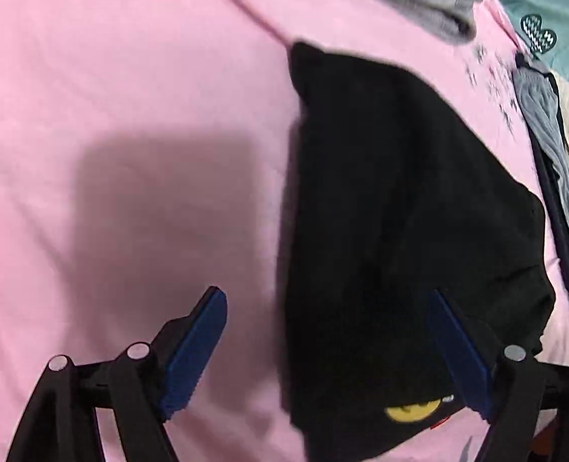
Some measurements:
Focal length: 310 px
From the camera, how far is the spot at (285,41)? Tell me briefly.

About 7.7 inches.

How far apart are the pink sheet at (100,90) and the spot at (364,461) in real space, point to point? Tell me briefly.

Looks like 9.8 inches.

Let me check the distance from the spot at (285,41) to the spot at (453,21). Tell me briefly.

Looks like 10.5 inches.

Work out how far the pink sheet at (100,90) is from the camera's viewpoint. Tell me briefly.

About 5.2 inches from the camera.

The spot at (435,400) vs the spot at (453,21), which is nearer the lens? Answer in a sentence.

It's the spot at (435,400).

